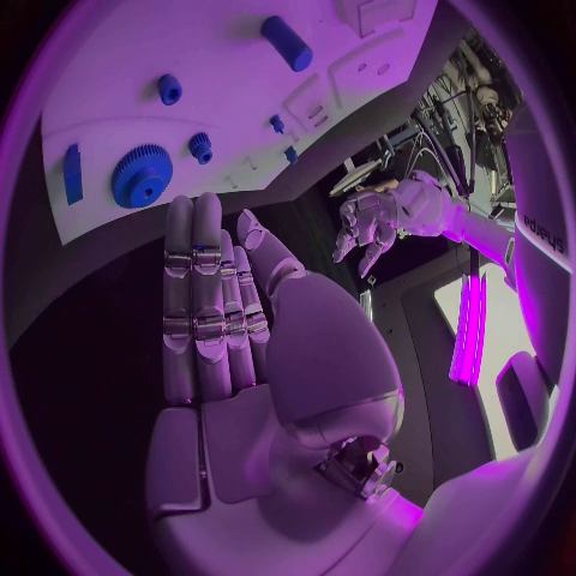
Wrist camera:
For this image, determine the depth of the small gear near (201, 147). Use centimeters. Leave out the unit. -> 12.0
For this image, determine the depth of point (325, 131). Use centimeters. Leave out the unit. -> 26.2
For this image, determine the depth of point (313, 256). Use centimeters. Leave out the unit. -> 146.6
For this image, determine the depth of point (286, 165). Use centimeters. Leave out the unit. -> 32.2
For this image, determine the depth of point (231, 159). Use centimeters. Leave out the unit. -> 19.0
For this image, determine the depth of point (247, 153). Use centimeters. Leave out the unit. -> 20.2
